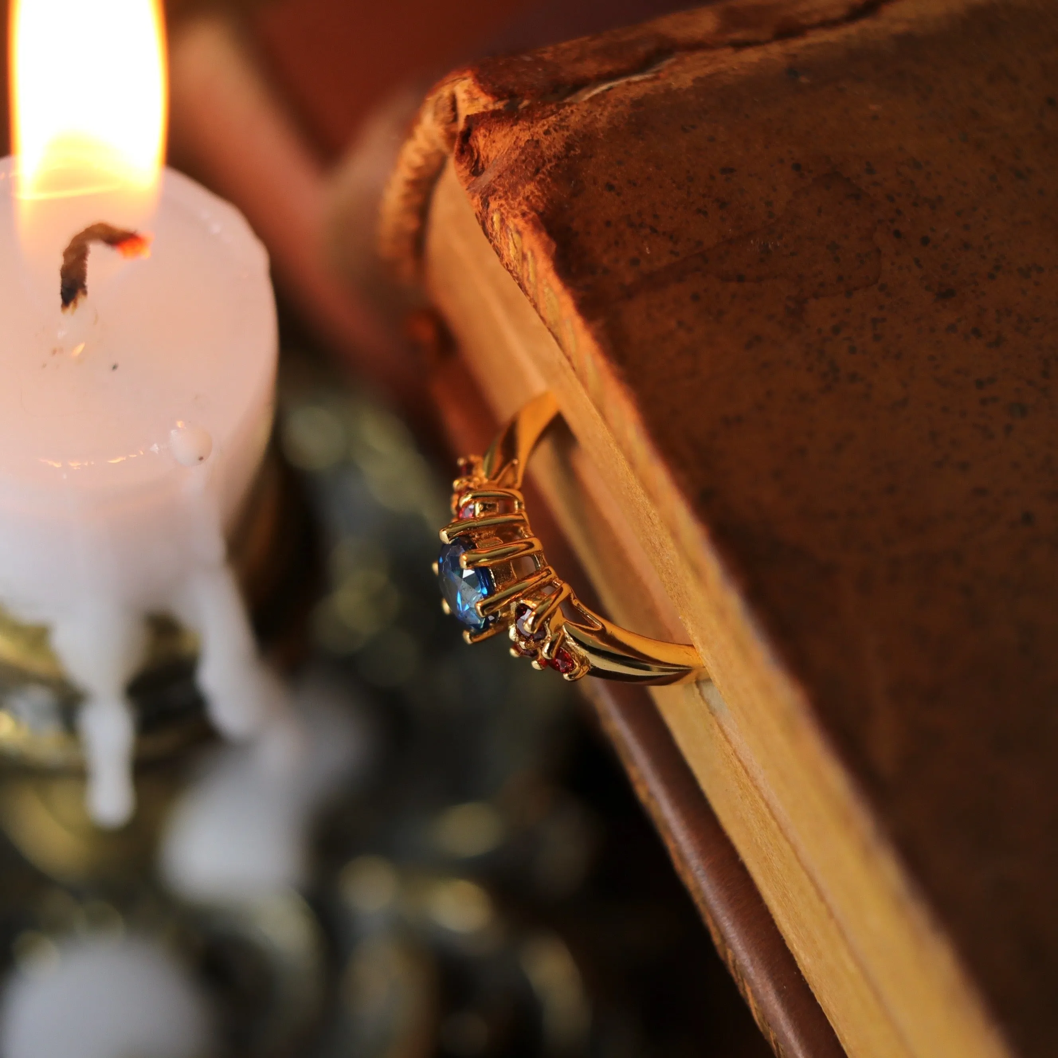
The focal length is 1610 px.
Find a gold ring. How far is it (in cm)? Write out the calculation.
Pixel: (525, 579)
Edge pixels: (459, 460), (610, 678)
Apparent size = √((610 - 459)² + (678 - 460)²) = 265 px
Real size ≈ 1.8 cm
Depth = focal length · real size / apparent size = 1610 · 1.8 / 265 = 10.9 cm
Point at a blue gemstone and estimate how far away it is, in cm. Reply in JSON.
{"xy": [463, 584], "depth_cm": 10.9}
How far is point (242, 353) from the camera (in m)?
0.11
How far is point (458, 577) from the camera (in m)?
0.11
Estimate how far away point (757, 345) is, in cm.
9.8
